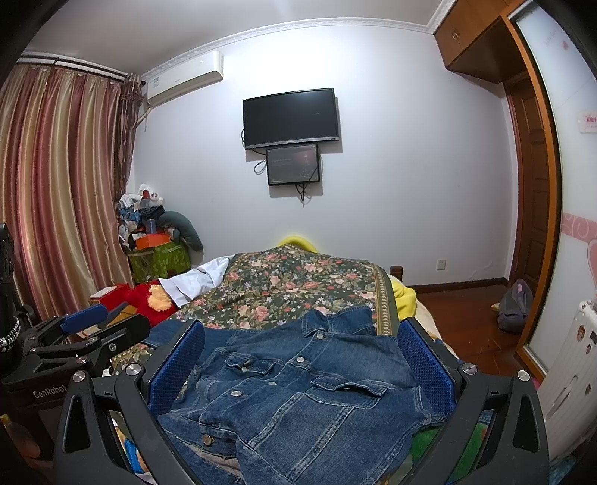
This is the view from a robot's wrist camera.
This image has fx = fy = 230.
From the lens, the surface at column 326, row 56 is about 4.6 ft away.
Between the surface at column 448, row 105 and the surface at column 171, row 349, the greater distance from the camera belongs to the surface at column 448, row 105.
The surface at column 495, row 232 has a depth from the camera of 5.2 ft.
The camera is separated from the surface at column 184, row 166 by 6.0 ft.
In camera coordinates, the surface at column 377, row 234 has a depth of 5.9 ft.
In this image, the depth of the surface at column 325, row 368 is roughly 1.4 ft.
